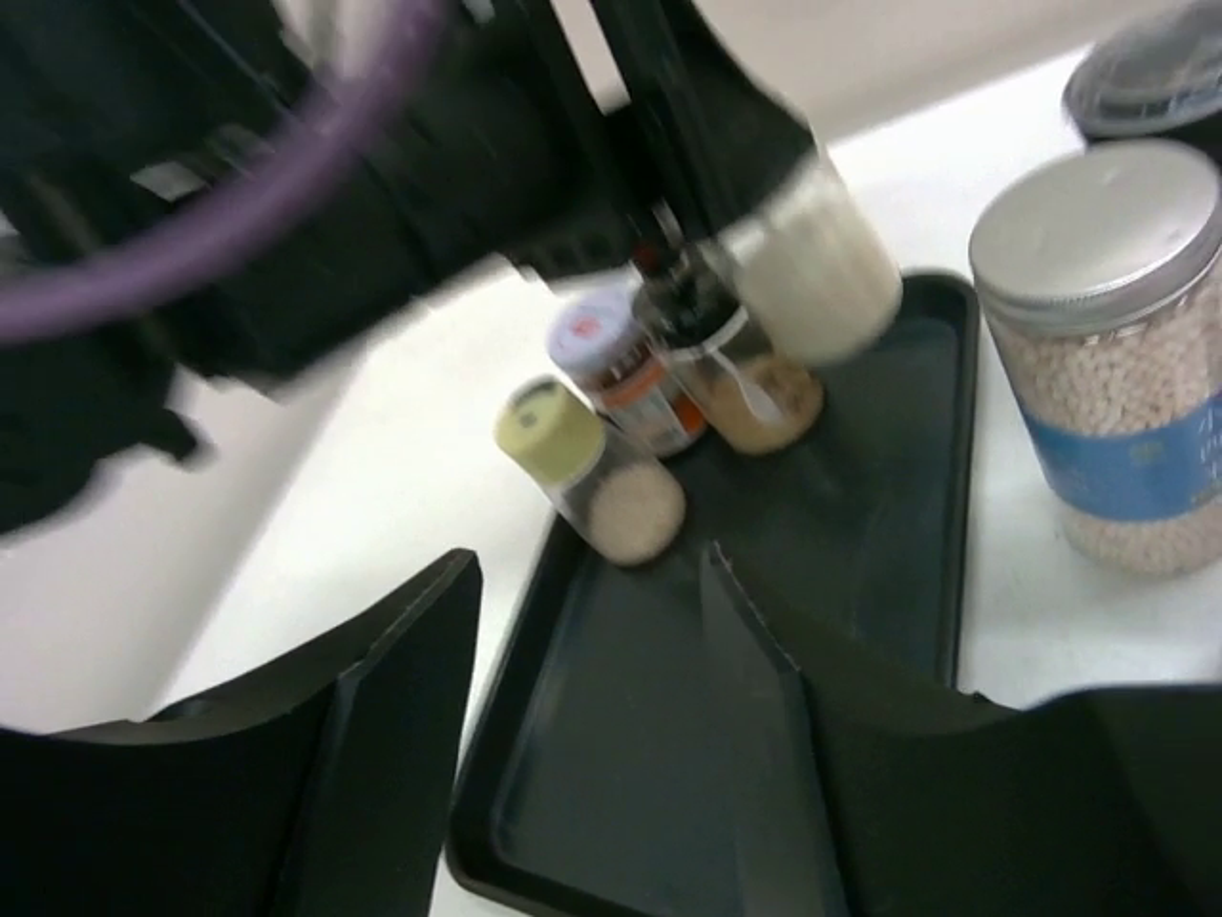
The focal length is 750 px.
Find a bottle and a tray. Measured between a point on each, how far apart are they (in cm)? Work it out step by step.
Bottle: pixel (613, 491), depth ≈ 39.9 cm
Tray: pixel (592, 801), depth ≈ 35.7 cm
Difference across the image ≈ 14.6 cm
Depth difference = 39.9 - 35.7 = 4.2 cm
Total distance = √(difference across the image² + depth difference²) = √(14.6² + 4.2²) = 15.2 cm
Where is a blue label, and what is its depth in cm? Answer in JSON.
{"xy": [1152, 476], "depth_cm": 23.0}
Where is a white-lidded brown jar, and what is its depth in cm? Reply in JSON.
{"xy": [1096, 272], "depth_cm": 18.5}
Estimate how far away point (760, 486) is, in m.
0.41
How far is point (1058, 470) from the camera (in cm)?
25.0
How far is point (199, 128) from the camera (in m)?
0.16
